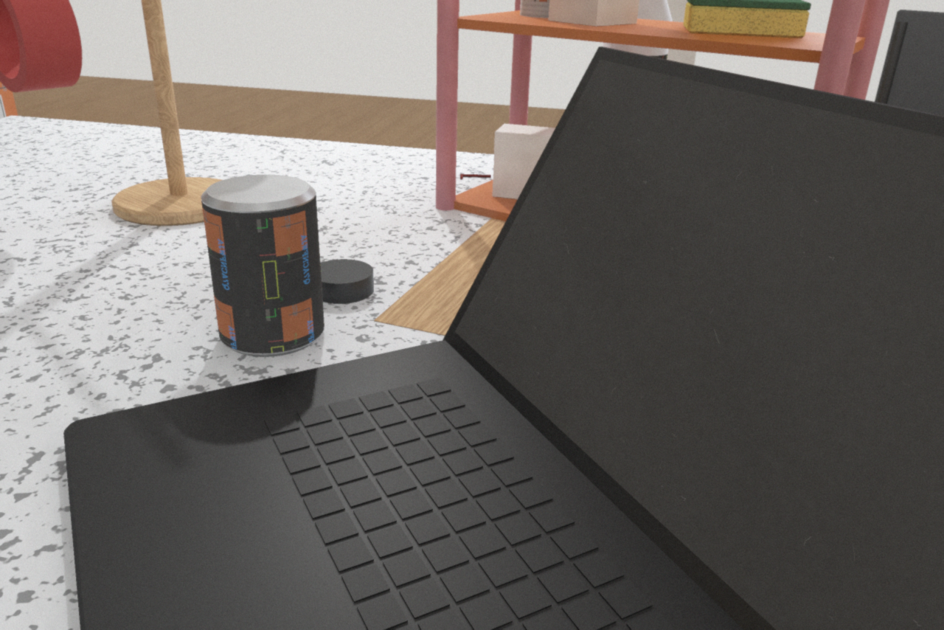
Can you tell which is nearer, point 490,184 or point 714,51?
point 714,51

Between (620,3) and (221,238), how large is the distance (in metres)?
0.449

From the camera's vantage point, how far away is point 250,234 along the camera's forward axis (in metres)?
0.483

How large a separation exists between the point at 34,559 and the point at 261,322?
0.660 feet

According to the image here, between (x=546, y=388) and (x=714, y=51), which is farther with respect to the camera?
(x=714, y=51)

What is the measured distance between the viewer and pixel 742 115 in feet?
1.279

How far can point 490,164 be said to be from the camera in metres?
1.000

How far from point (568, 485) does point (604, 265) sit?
0.410 feet

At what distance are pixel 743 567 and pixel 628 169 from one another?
0.744 ft

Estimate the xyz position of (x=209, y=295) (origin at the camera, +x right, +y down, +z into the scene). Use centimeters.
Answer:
(-21.1, -1.6, 61.4)

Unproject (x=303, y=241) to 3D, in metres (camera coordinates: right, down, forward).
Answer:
(-0.111, -0.048, 0.504)

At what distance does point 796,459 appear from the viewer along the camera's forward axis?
31.6 cm

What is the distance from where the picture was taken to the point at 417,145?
4075 mm

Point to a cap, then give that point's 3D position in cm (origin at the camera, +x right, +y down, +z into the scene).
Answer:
(346, 281), at (-9.9, -2.6, 60.3)

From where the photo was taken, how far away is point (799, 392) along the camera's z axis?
32.3cm

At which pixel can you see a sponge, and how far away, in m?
[748, 18], 0.660 m

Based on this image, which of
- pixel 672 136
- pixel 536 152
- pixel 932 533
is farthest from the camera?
pixel 536 152

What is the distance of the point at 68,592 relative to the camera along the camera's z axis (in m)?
0.335

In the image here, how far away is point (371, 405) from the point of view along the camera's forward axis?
0.452 m
